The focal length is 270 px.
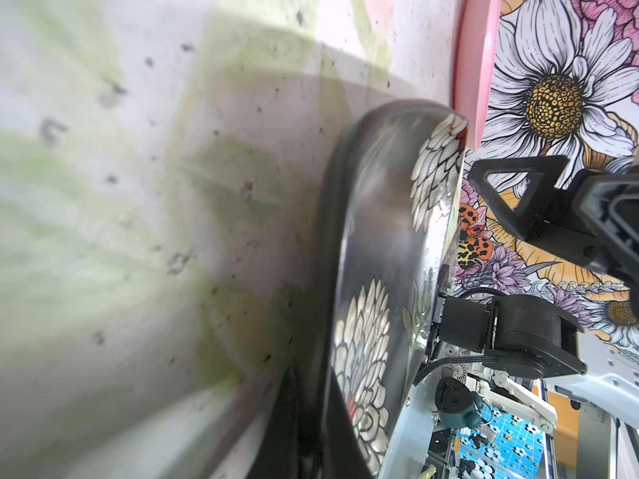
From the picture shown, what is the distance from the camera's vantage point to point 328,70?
0.328ft

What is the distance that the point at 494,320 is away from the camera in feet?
1.14

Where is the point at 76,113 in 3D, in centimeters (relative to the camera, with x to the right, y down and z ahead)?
(-4.0, -1.9, 4.2)

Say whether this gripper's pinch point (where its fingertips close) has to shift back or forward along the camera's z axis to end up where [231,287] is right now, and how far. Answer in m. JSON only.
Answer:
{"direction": "back", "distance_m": 0.019}

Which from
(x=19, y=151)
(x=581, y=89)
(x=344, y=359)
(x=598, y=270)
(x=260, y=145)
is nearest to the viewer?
(x=19, y=151)

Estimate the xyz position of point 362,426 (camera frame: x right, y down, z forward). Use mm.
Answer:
(23, 94, 148)

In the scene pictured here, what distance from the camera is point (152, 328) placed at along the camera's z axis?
0.195 ft

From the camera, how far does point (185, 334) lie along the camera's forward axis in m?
0.07

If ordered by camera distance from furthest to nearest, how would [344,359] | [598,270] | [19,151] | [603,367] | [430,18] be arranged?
[603,367] → [430,18] → [598,270] → [344,359] → [19,151]

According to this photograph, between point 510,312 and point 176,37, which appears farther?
point 510,312

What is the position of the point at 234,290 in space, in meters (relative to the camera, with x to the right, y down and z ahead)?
(-0.025, 0.014, 0.079)

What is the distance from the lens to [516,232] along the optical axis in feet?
0.76

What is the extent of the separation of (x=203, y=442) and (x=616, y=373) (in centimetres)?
43.8

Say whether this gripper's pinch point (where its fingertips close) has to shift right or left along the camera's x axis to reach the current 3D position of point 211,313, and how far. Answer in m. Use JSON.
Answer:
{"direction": "left", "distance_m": 0.027}

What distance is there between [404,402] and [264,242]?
0.18 metres

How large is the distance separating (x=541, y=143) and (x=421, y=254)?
517 mm

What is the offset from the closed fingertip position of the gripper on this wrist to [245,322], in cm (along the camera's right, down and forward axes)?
(-2.0, -2.3, -1.1)

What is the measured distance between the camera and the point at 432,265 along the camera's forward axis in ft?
0.74

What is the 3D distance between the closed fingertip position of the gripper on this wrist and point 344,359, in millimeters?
25

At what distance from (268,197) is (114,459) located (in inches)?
2.69

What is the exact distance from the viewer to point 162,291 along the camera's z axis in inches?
2.36

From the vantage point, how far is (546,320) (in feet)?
1.04

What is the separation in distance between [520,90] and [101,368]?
0.69 metres

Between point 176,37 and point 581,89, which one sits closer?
point 176,37

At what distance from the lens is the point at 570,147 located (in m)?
0.51

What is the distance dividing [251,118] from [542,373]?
0.41 metres

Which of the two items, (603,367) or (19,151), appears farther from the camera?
(603,367)
